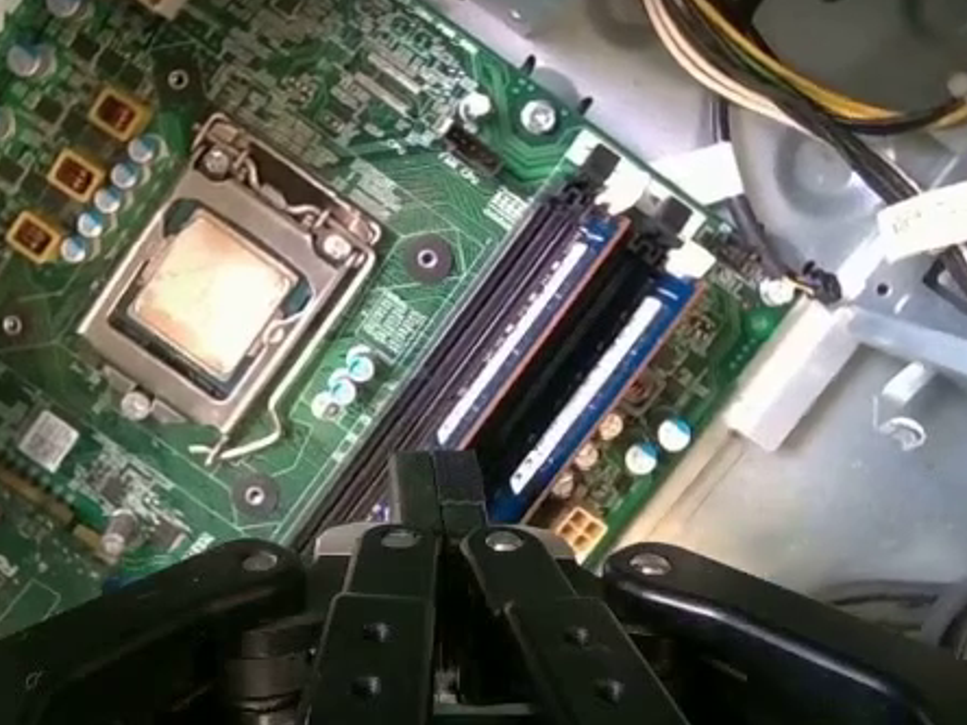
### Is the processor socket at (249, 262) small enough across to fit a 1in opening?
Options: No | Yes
No

